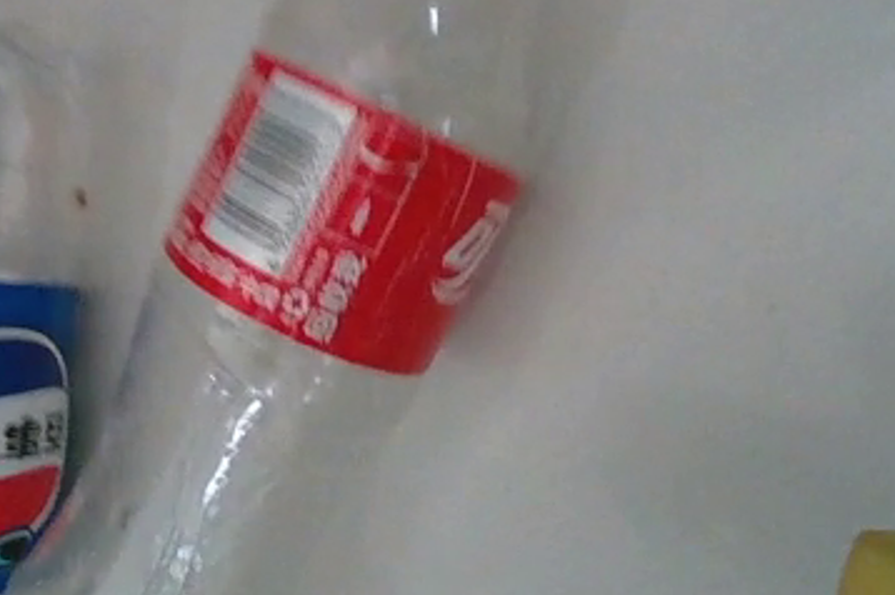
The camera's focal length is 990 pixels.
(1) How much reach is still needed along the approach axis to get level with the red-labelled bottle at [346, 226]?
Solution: 8.8cm
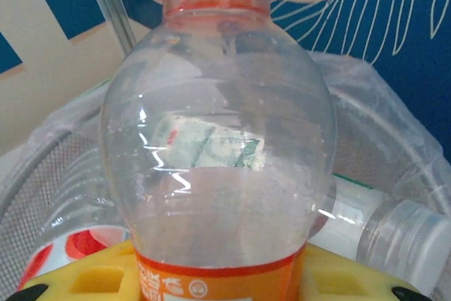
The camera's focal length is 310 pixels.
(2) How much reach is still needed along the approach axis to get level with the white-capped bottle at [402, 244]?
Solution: 2.5cm
